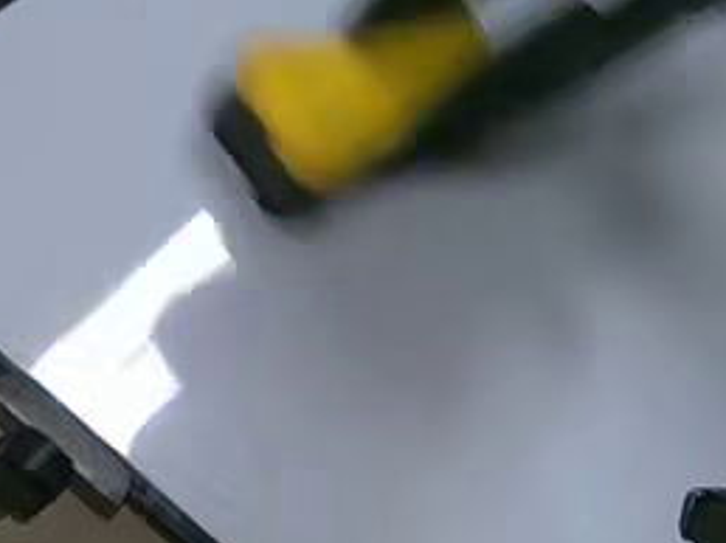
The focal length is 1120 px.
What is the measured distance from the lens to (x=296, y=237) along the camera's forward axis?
239 millimetres

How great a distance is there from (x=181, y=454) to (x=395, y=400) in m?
0.049

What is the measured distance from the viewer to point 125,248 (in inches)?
8.68

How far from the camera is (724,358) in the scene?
0.276 m

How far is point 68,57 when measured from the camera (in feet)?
0.772

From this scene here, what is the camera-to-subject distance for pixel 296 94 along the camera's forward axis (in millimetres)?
228

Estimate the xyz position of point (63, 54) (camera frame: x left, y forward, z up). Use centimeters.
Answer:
(6.3, 23.5, 4.5)

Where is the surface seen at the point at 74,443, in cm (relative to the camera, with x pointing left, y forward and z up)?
(5.2, 19.5, -3.1)

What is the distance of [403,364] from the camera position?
9.30 inches

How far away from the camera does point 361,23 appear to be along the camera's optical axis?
0.783ft

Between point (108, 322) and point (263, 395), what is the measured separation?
0.110 feet

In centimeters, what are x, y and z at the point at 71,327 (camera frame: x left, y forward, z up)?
(5.5, 20.8, -1.1)

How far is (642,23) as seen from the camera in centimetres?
22.9

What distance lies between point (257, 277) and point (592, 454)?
0.272ft

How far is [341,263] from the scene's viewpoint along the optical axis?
24.1 cm

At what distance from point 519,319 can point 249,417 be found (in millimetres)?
72

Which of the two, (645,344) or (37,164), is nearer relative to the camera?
(37,164)

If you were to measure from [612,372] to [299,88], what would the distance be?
0.096 meters

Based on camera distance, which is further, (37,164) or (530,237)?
(530,237)

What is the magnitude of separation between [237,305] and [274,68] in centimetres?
4.8
